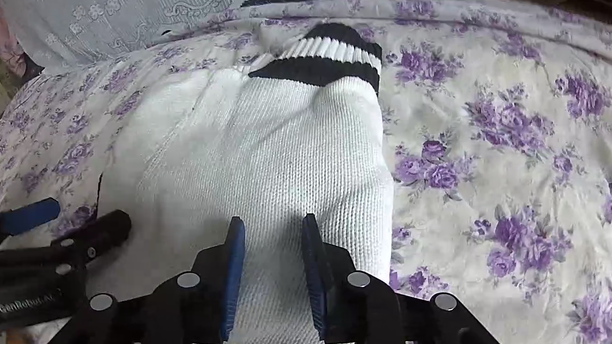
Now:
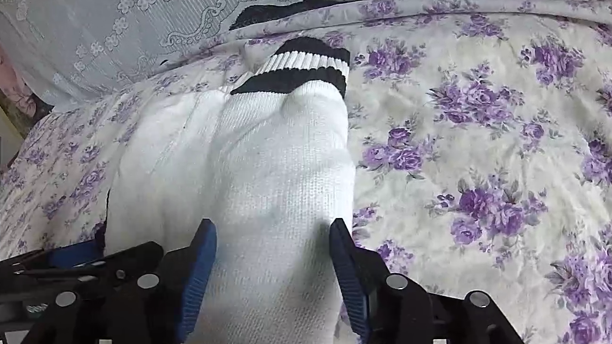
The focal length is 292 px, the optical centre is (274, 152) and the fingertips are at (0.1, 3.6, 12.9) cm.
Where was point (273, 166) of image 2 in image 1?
[306, 168]
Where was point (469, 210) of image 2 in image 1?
[504, 240]
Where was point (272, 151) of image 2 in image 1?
[303, 150]
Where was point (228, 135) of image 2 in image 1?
[247, 124]
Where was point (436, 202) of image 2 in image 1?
[473, 229]
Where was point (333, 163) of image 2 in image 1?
[374, 176]
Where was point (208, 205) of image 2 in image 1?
[220, 204]
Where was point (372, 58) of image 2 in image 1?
[405, 59]
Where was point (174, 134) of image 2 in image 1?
[182, 115]
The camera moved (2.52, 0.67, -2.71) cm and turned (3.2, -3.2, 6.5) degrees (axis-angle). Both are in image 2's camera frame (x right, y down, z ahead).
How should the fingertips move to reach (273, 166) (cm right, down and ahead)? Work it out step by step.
In image 1: (306, 168)
Lens distortion: small
With the camera's turn undone = (306, 168) rotated by (-3.2, 3.2, -6.5) degrees = (325, 180)
Parallax in x = 325 - 273 = 52 px
Pixels from centre = 325 - 274 = 51 px
Depth = (focal length · move right - pixels from centre · move ahead) / parallax = (292 · 2.52 - 51 · (-2.71)) / 52 = (735.84 - (-138.21)) / 52 = 874.05 / 52 = 16.8 cm
Right of the camera = (x - centre x) · depth / focal length = (273 - 274) · 16.8 / 292 = -0.1 cm
Down from the camera = (y - centre y) · depth / focal length = (166 - 152) · 16.8 / 292 = 0.8 cm
From the fingertips = (right, down, depth) - fingertips = (-0.1, 0.8, 16.8) - (0.1, 3.6, 12.9) = (-0.2, -2.8, 3.9) cm
Between the fingers? no
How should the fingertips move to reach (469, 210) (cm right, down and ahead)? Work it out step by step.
In image 1: (504, 240)
Lens distortion: too large to triangulate
Depth ≈ 12.8 cm
Right of the camera ≈ 10.4 cm
Down from the camera ≈ 3.1 cm
From the fingertips = (right, down, depth) - fingertips = (10.4, 3.1, 12.8) - (0.1, 3.6, 12.9) = (10.3, -0.5, -0.1) cm
Between the fingers? no
